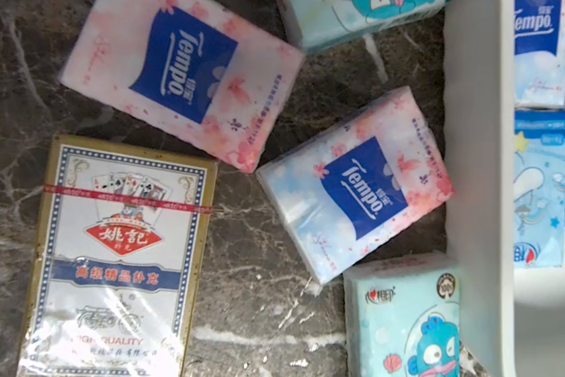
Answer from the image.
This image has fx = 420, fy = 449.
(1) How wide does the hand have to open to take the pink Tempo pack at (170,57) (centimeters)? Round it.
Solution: Approximately 5 cm
